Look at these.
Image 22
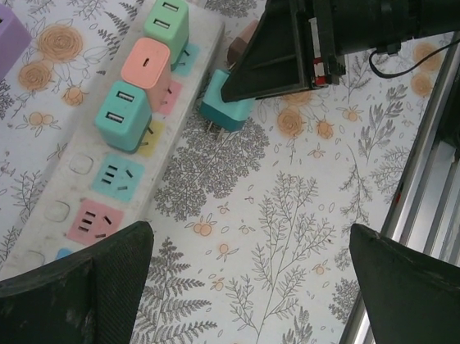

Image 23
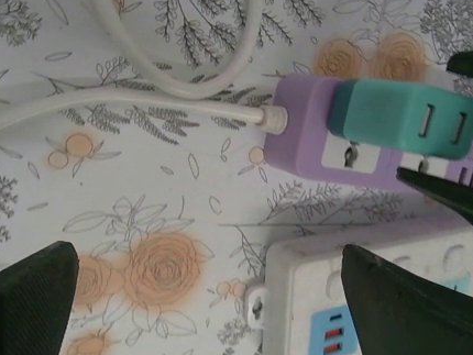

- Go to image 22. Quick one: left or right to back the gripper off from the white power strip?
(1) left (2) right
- 2
